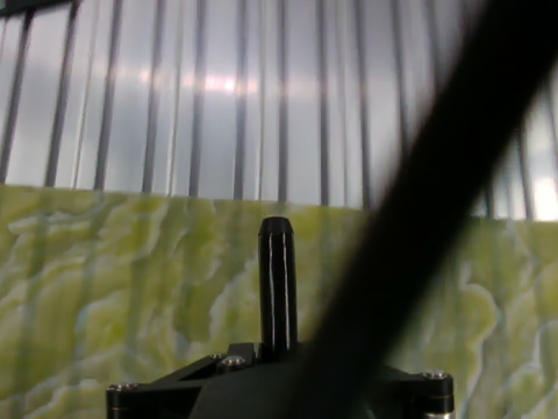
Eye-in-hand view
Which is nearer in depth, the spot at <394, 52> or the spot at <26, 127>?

the spot at <26, 127>

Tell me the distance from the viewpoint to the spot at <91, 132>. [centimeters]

roughly 48cm

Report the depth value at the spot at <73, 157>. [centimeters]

roughly 47cm

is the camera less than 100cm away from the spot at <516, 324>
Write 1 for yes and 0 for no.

1

